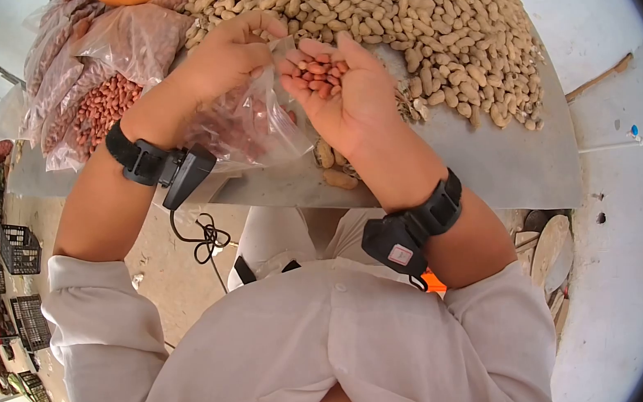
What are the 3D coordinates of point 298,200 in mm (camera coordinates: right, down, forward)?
(-26, -1, 290)

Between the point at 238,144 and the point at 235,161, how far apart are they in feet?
0.088

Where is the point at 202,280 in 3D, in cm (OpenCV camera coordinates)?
(-55.9, 38.7, 105.9)

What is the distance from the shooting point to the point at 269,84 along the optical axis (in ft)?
0.710

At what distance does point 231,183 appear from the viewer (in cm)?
29.3

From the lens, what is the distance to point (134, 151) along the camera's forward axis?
0.161 m

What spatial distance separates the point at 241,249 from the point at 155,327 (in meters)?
0.355

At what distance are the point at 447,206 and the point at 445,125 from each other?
167 mm

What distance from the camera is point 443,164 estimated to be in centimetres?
20.6

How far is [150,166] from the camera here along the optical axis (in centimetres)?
17.5

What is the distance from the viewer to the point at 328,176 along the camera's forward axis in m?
0.283

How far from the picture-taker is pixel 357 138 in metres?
0.194

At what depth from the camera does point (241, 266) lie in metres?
0.523

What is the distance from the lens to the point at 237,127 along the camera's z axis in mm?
287

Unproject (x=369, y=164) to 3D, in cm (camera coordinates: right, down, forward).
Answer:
(3.9, -3.0, 20.3)
